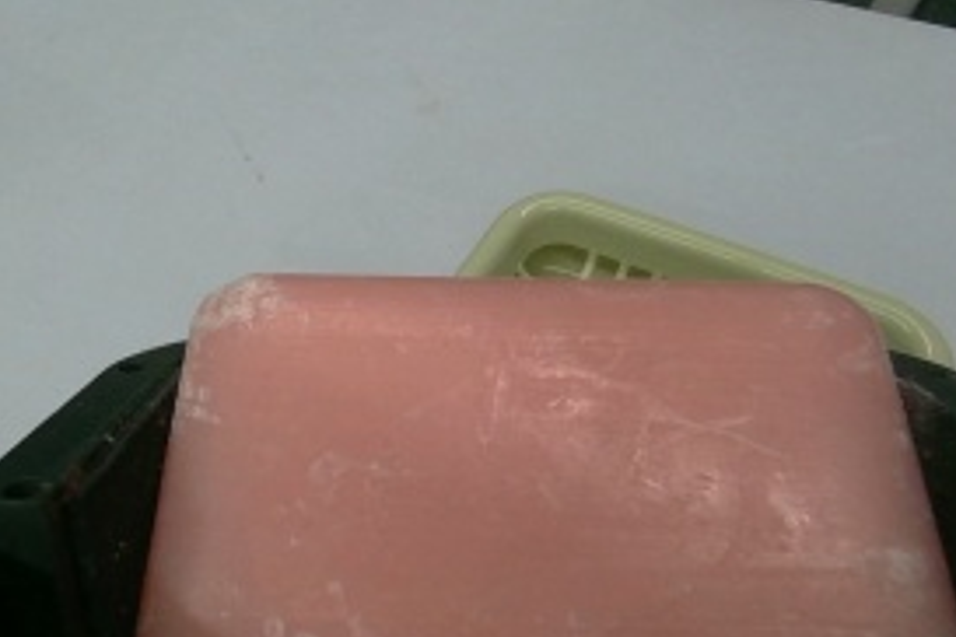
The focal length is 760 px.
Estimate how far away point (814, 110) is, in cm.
27.2
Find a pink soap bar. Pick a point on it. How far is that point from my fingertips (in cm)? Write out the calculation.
Where the fingertips would meet: pixel (517, 400), depth: about 11.2 cm
Pink soap bar: pixel (548, 551), depth: about 6.5 cm
Ahead = object depth - fingertip depth = 6.5 - 11.2 = -4.7 cm
Right of the fingertips: about -0.1 cm
Down from the fingertips: about 1.0 cm
Distance = sqrt(ahead^2 + right^2 + down^2) = sqrt((-4.7)^2 + (-0.1)^2 + 1.0^2) = 4.8 cm
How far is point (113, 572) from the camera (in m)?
0.070
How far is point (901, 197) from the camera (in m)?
0.246
